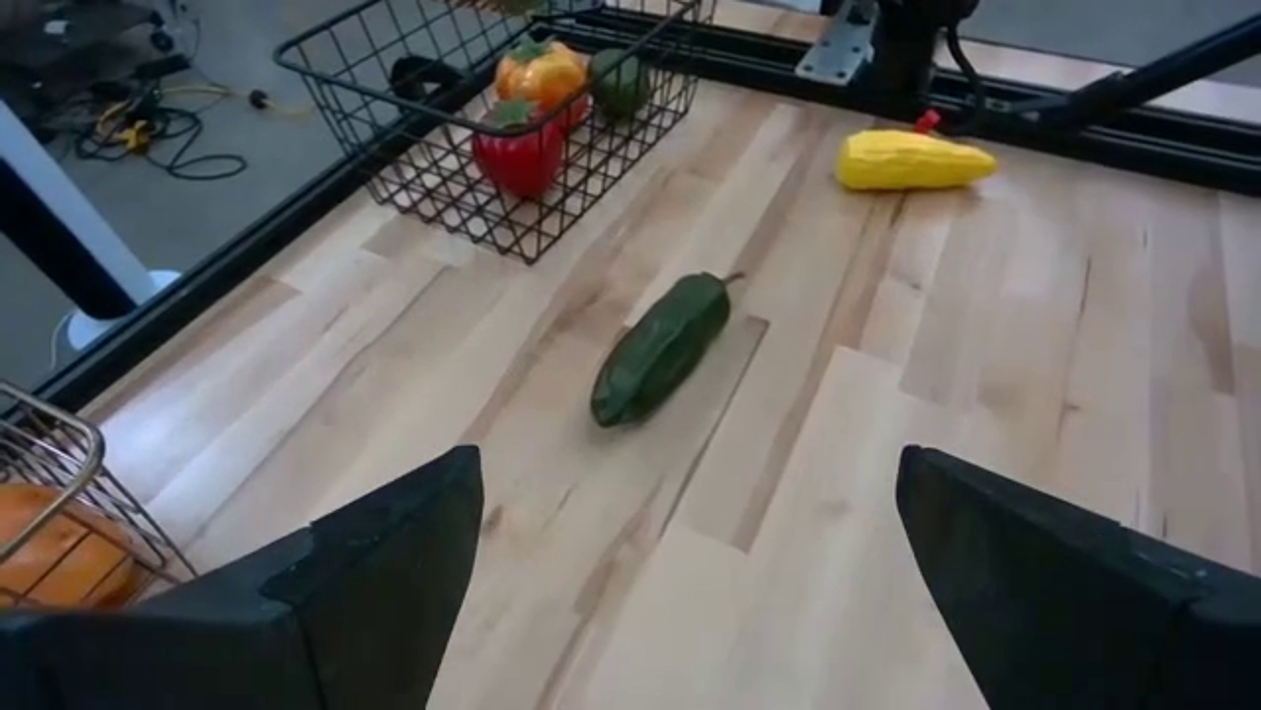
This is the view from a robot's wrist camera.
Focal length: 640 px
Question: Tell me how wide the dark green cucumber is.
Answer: Approximately 0.043 meters

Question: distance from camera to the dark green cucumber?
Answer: Approximately 0.371 meters

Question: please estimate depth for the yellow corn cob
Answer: Approximately 0.481 meters

